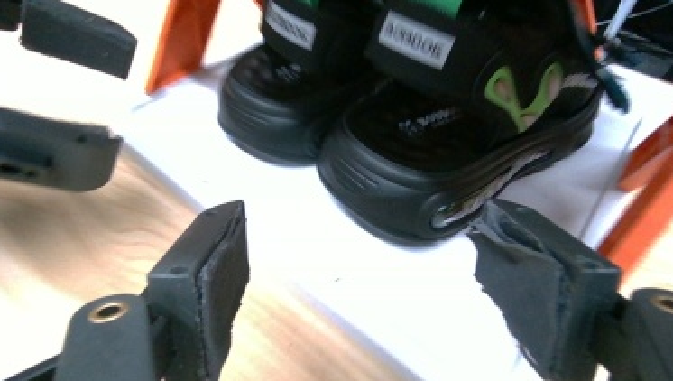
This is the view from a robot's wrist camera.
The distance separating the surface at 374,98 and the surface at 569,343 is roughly 5.3 inches.
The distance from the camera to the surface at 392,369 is 5.6 inches.
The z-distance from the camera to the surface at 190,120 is 8.6 inches.
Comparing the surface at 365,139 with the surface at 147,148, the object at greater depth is the surface at 147,148.
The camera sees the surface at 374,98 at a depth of 7.2 inches.
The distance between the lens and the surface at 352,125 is 6.6 inches.
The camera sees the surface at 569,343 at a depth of 2.7 inches.
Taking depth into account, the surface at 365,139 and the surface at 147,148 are 4.6 inches apart.
